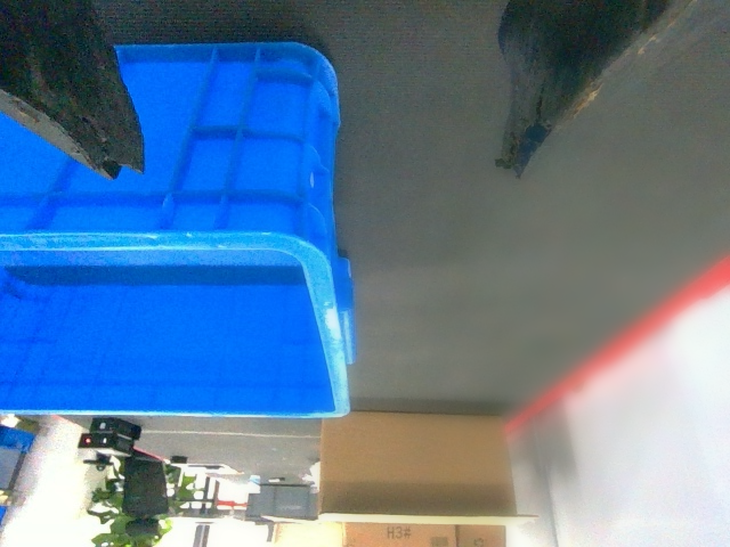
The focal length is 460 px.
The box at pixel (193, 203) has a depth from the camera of 0.231 m.
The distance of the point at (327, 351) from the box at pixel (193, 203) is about 0.153 m.
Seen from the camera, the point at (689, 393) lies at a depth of 0.662 m.
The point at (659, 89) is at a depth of 0.336 m.
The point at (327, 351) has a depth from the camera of 0.334 m.
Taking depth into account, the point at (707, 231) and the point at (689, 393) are 0.305 m apart.
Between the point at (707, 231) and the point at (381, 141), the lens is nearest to the point at (381, 141).
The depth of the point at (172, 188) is 0.234 m.
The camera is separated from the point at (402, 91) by 0.340 m.
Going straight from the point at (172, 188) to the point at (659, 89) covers 0.344 m.
